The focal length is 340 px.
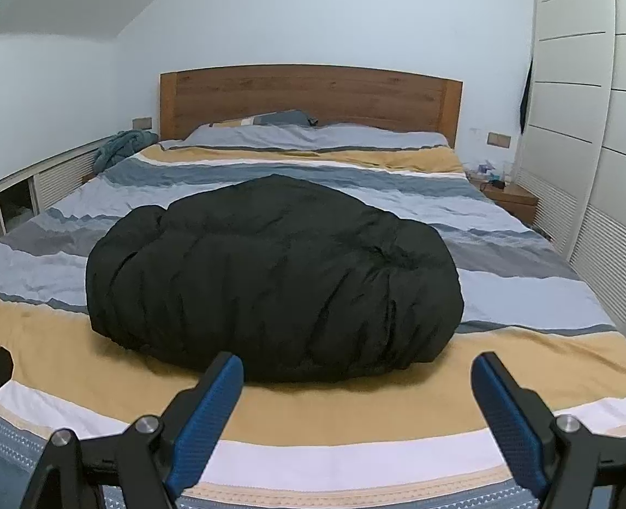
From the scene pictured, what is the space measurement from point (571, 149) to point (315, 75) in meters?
1.429

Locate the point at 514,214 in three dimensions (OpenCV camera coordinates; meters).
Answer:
(1.105, -0.231, 1.588)

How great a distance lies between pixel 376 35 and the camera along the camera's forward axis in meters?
1.574

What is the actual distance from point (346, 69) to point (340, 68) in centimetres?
3.7

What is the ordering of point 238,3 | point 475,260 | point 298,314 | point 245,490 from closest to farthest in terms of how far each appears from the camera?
point 245,490 < point 298,314 < point 475,260 < point 238,3

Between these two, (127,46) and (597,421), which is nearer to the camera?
(597,421)

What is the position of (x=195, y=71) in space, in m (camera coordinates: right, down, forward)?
(-0.748, -1.099, 1.721)

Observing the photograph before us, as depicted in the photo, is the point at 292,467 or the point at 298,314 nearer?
the point at 292,467

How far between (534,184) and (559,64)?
2.434ft

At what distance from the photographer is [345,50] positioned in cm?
163.1

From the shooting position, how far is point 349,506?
23.6 centimetres

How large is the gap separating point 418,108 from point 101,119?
202.6cm

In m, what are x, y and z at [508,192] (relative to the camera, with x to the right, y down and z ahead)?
(1.058, -0.349, 1.572)

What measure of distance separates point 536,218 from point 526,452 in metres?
1.952

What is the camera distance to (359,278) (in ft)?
1.190

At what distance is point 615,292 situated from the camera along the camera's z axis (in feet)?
2.986

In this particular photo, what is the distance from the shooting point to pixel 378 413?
13.22 inches

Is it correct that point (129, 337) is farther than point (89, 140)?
No

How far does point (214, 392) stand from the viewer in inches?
3.59

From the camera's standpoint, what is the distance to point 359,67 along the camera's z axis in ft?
5.411

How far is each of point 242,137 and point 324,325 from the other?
1.491 m

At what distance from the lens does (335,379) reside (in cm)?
36.9

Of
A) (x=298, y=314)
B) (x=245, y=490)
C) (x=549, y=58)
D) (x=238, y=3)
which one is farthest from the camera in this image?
(x=238, y=3)
